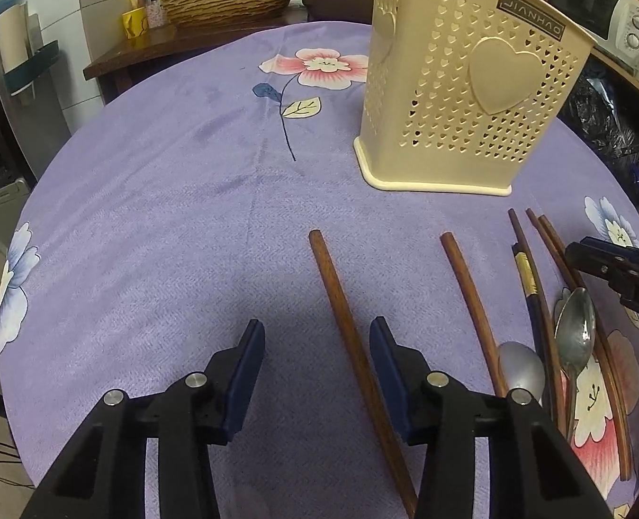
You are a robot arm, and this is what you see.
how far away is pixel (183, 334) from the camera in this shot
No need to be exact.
Looks like 5 inches.
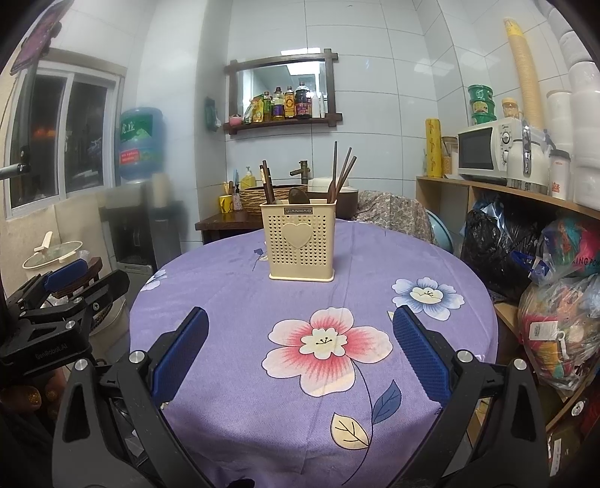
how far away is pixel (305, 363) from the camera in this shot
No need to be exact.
Looks like 10 inches.
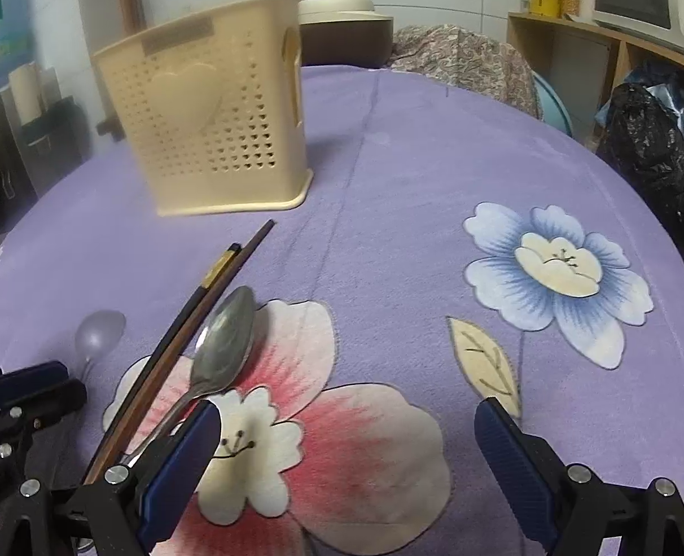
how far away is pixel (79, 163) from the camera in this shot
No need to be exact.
Looks like 34 inches.
